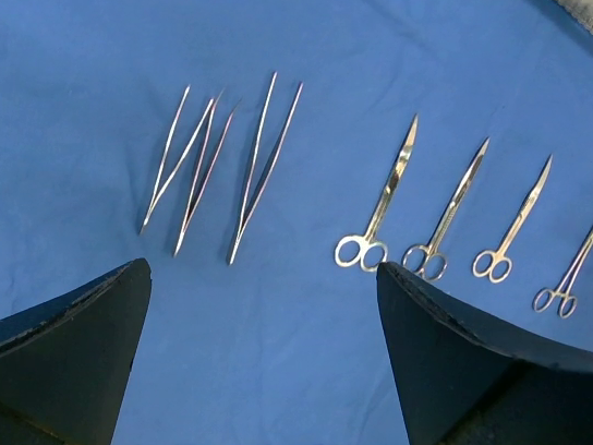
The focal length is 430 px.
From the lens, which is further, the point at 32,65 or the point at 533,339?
the point at 32,65

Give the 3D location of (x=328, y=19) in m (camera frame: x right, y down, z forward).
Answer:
(0.021, -0.136, 0.285)

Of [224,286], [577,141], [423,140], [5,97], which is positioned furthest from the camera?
[577,141]

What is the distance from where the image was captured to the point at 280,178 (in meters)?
0.311

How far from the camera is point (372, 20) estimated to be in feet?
0.977

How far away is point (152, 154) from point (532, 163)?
34.3cm

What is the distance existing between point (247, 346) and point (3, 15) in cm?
27.4

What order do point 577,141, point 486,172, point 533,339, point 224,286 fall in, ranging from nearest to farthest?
point 533,339 < point 224,286 < point 486,172 < point 577,141

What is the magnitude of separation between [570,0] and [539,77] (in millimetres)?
61

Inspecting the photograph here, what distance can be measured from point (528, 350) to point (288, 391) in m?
0.339

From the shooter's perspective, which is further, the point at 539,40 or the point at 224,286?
the point at 539,40

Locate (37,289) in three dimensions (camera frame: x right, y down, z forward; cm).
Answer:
(-16.8, 4.3, 26.9)

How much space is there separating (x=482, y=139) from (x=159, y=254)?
0.931 feet

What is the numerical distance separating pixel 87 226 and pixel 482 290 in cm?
37.4

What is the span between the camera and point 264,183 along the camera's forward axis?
0.995 ft

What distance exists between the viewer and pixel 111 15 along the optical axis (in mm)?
235

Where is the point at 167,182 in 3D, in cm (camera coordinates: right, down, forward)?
(-8.4, -2.6, 27.7)

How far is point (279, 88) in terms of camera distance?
28.8 cm

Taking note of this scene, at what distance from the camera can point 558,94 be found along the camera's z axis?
392 mm

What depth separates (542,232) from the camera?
1.474 feet

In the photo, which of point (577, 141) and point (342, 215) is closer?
point (342, 215)

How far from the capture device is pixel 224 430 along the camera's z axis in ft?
1.211

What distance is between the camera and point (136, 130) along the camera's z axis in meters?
0.261
